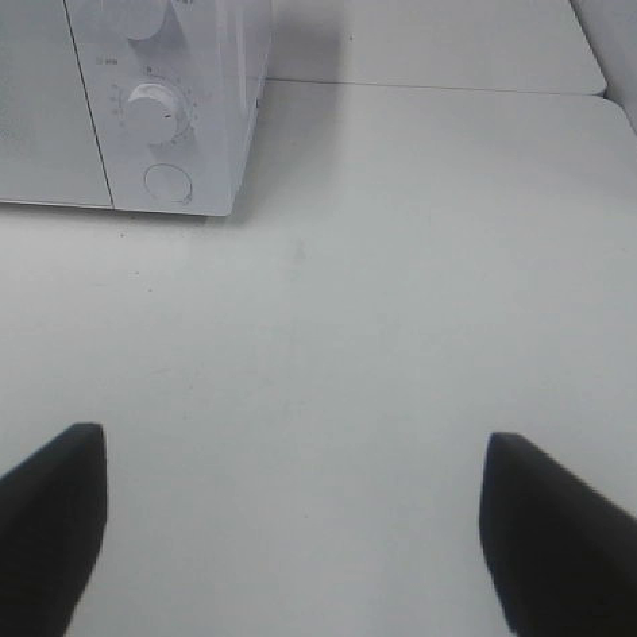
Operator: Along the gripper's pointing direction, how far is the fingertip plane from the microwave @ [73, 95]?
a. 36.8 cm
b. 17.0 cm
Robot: a. 36.8 cm
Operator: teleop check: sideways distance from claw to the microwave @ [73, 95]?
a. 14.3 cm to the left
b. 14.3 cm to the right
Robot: a. 14.3 cm to the left
